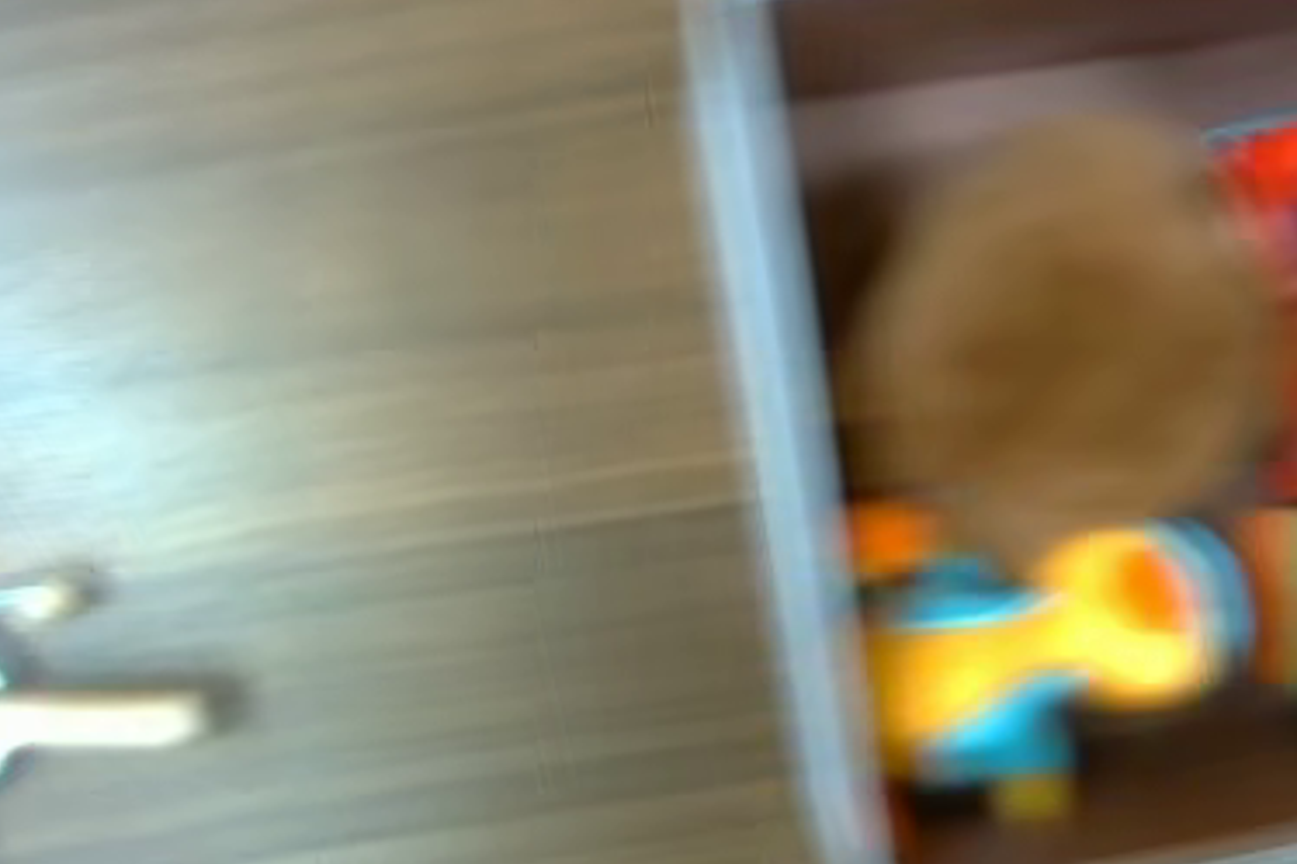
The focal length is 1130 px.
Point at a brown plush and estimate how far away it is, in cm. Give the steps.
Location: (1059, 355)
Edge pixels: (859, 447), (1250, 246)
Size in pixels = sqrt((1250 - 859)^2 + (447 - 246)^2) = 440 px
Real size: about 9.8 cm
Depth = focal length * real size / size in pixels = 1130 * 9.8 / 440 = 25.2 cm
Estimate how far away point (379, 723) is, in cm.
30.9
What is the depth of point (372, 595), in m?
0.306
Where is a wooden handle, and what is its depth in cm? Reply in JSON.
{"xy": [29, 720], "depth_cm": 28.7}
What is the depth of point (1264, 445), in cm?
28.4
